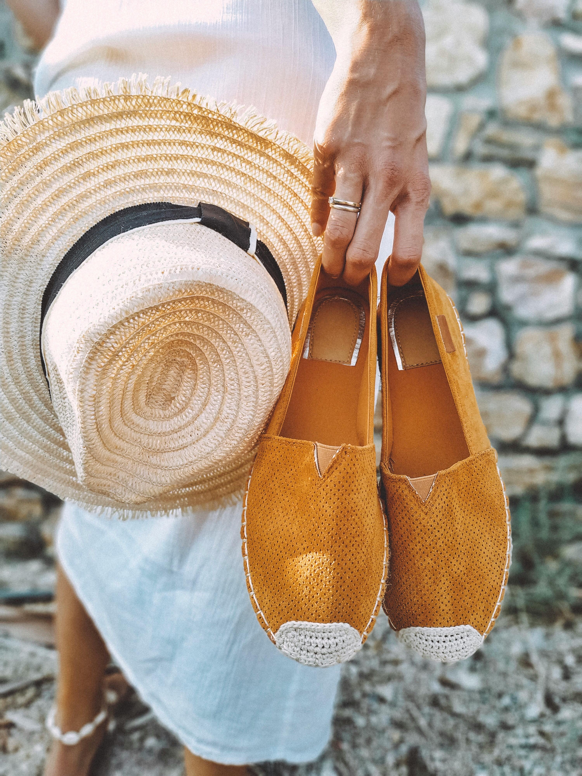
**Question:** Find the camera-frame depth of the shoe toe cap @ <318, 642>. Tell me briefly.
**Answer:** Maybe 16.6 inches.

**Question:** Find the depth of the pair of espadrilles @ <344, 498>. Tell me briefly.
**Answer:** Maybe 16.9 inches.

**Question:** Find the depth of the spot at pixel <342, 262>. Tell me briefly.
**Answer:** Maybe 18.6 inches.

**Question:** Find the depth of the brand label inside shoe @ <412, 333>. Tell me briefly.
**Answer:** Maybe 20.7 inches.

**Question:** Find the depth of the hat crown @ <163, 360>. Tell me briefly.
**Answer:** Maybe 17.6 inches.

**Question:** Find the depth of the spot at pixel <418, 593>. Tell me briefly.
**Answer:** Maybe 17.6 inches.

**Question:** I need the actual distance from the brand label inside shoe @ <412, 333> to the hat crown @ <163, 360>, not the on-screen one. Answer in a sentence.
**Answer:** I'd say 7.2 inches.

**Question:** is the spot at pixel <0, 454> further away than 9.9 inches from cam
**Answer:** Yep.

